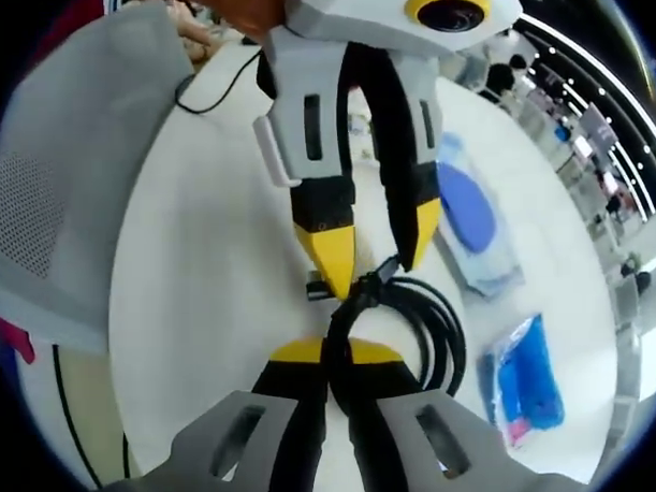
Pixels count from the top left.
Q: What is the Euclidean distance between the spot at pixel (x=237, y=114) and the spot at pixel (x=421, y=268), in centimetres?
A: 25.6
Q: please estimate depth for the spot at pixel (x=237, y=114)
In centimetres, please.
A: 22.1
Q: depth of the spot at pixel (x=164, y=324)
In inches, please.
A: 4.4
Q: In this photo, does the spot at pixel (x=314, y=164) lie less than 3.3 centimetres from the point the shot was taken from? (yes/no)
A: no
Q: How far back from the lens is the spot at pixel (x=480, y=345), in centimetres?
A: 15.0
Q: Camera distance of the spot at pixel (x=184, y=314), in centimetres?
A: 11.9
